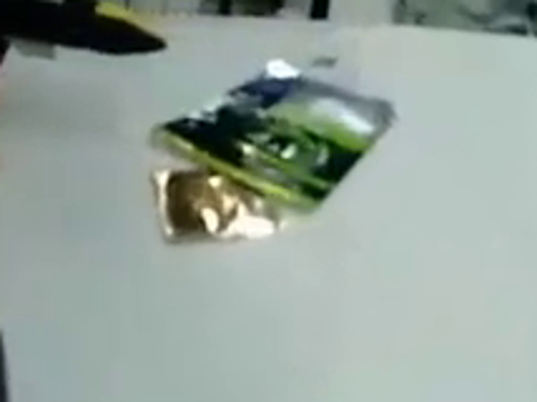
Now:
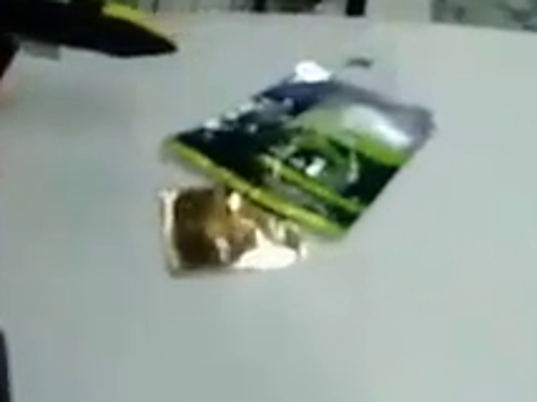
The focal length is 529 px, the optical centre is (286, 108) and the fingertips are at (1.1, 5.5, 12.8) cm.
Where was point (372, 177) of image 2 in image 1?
[340, 161]
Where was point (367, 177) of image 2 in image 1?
[335, 160]
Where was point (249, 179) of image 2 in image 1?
[230, 162]
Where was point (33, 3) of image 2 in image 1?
[28, 4]
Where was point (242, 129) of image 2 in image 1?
[221, 119]
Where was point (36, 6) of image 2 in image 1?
[31, 6]
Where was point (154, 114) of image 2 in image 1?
[140, 107]
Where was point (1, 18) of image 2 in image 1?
out of view
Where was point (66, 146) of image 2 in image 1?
[61, 137]
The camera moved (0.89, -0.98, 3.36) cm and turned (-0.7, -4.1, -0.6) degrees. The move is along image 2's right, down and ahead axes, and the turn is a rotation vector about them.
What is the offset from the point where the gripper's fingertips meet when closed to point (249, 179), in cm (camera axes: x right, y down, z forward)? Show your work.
Same point in image 1: (230, 162)
Lens distortion: small
Corrected for the turn = (230, 162) rotated by (0.7, 4.1, 0.6) degrees = (268, 155)
Shift in y = 155 - 179 = -24 px
Pixels from centre = 155 - 108 = 47 px
Depth = (focal length * move down - pixels from centre * move ahead) / shift = (529 * (-0.98) - 47 * 3.36) / (-24) = (-518.42 - 157.92) / (-24) = -676.34 / (-24) = 28.2 cm
Right of the camera = (x - centre x) * depth / focal length = (249 - 286) * 28.2 / 529 = -2.0 cm
Down from the camera = (y - centre y) * depth / focal length = (179 - 108) * 28.2 / 529 = 3.8 cm
From the fingertips = (right, down, depth) - fingertips = (-2.0, 3.8, 28.2) - (1.1, 5.5, 12.8) = (-3.1, -1.7, 15.4) cm
Between the fingers? no
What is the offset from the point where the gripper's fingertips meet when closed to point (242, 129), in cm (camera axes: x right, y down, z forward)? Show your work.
Same point in image 1: (221, 119)
Lens distortion: small
Corrected for the turn = (221, 119) rotated by (0.7, 4.1, 0.6) degrees = (259, 112)
Shift in x = 259 - 242 = 17 px
Pixels from centre = 259 - 286 = -27 px
Depth = (focal length * move right - pixels from centre * move ahead) / shift = (529 * 0.89 - (-27) * 3.36) / 17 = (470.81 - (-90.72)) / 17 = 561.53 / 17 = 33.0 cm
Right of the camera = (x - centre x) * depth / focal length = (242 - 286) * 33.0 / 529 = -2.7 cm
Down from the camera = (y - centre y) * depth / focal length = (129 - 108) * 33.0 / 529 = 1.3 cm
From the fingertips = (right, down, depth) - fingertips = (-2.7, 1.3, 33.0) - (1.1, 5.5, 12.8) = (-3.8, -4.2, 20.2) cm
Between the fingers? no
